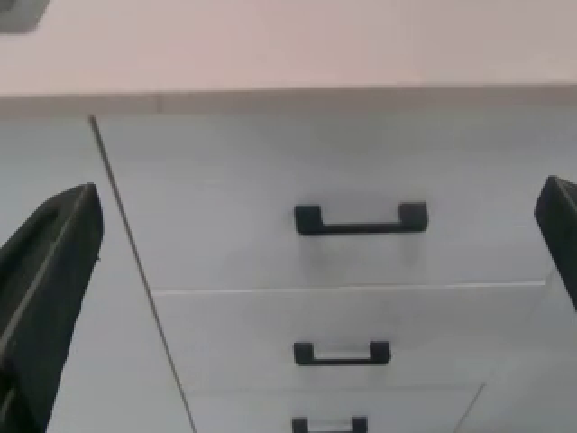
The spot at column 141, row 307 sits 57.8 centimeters from the camera.
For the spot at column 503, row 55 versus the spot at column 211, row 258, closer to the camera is the spot at column 503, row 55.
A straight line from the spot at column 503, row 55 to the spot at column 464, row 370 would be 44.4 centimeters long.
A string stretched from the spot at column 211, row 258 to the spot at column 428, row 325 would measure 25.7 centimeters.
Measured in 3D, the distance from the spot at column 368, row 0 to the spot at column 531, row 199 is 20.6 centimeters.
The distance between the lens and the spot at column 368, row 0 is 43.1 centimeters.
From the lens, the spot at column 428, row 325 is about 62.9 centimeters away.
